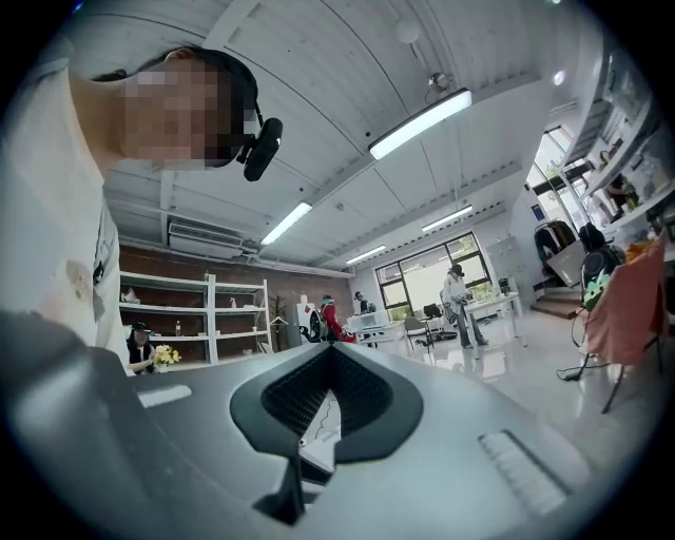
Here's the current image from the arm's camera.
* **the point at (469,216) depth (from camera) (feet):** 12.2
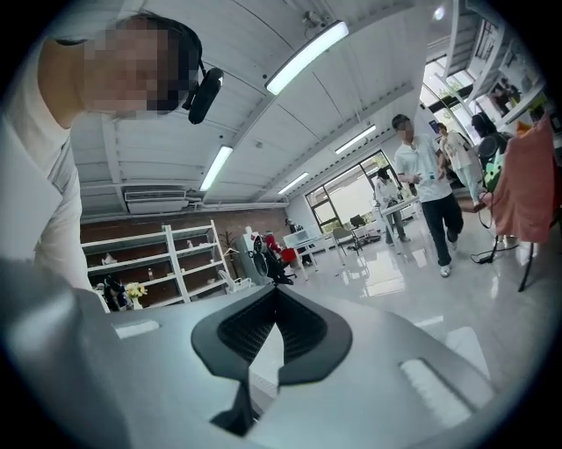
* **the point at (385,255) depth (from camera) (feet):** 6.4
